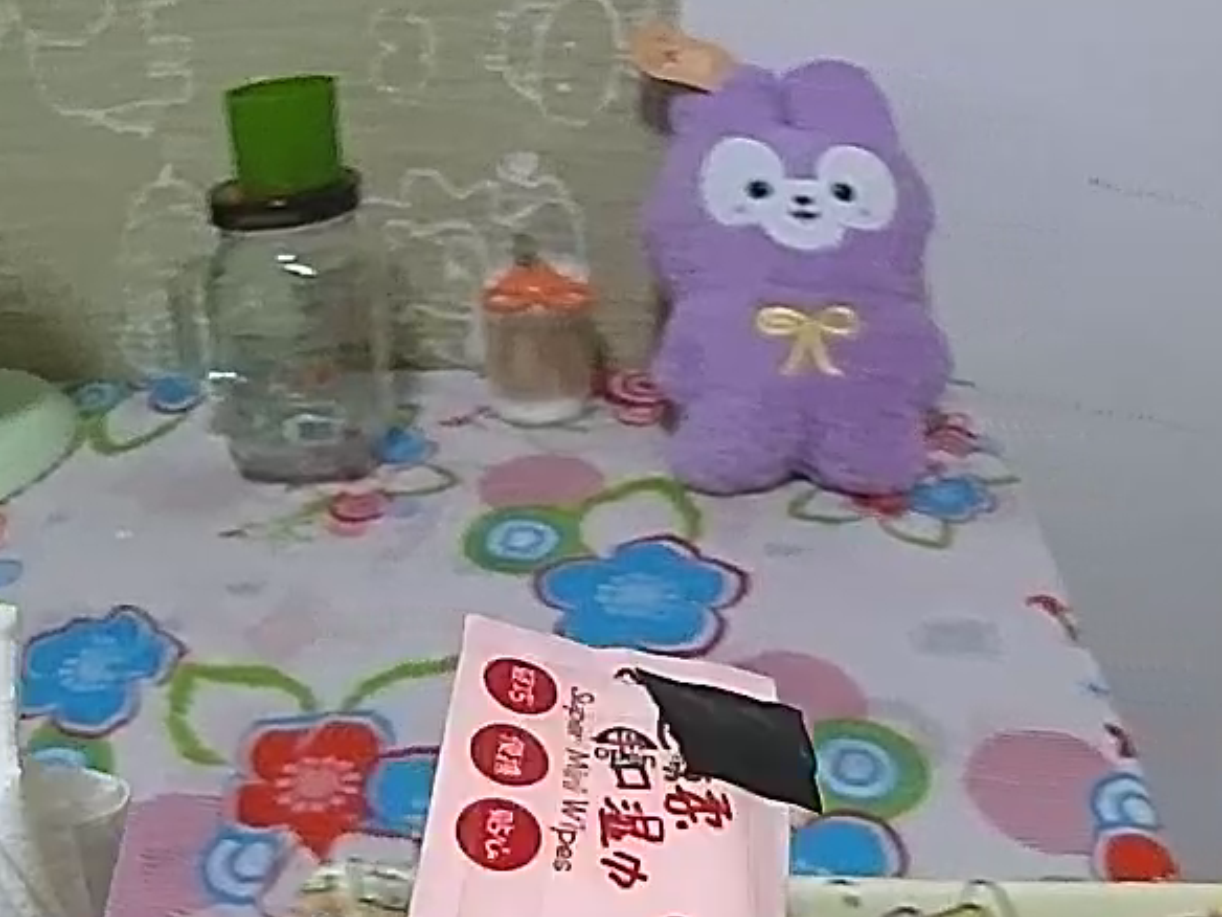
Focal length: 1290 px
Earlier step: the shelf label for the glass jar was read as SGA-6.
What's the actual width across the purple plush bunny seen at (802, 285) in centimetres? Return JSON.
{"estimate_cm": 12.3}

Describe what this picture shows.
A purple plush toy, a clear glass jar with a green object on its lid, a small container with an orange top and a pink pack of wipes sit on a table with a floral cover.

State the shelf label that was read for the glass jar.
SGA-6

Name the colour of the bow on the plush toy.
Yellow

